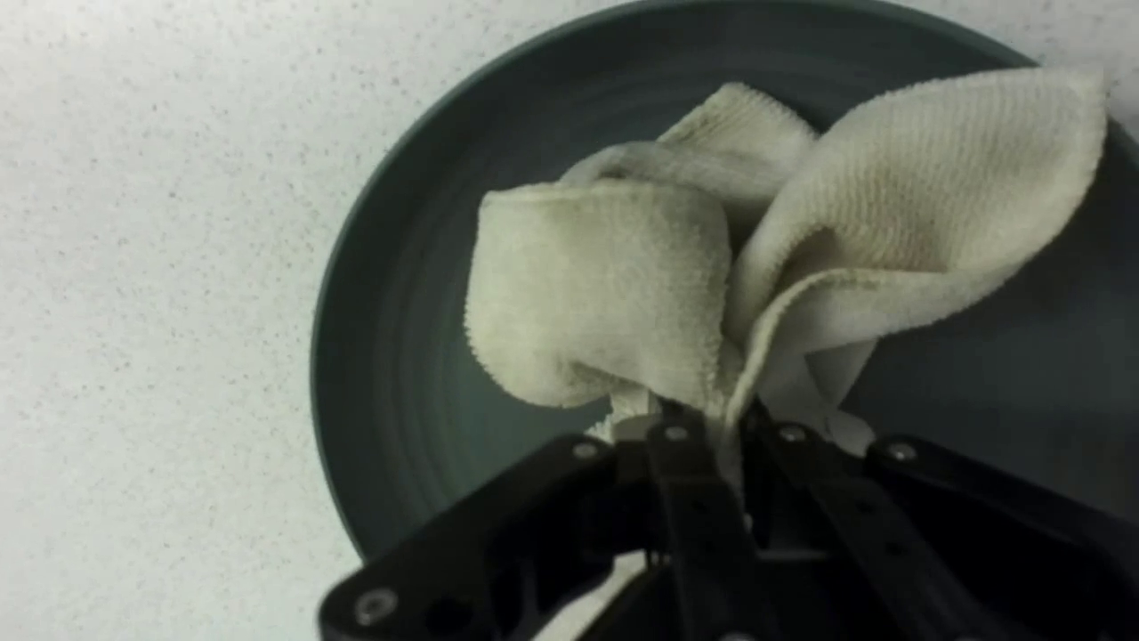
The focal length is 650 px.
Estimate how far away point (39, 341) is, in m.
0.286
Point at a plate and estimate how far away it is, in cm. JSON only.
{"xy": [1010, 381], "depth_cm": 18.7}
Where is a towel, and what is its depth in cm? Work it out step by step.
Pixel: (879, 216)
Edges: (468, 288), (1029, 259)
Size in the image = sqrt((1029 - 468)^2 + (288 - 259)^2) = 562 px
Physical size: about 12.7 cm
Depth = focal length * physical size / size in the image = 650 * 12.7 / 562 = 14.7 cm
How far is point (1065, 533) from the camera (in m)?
0.097
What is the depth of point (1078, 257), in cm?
16.9
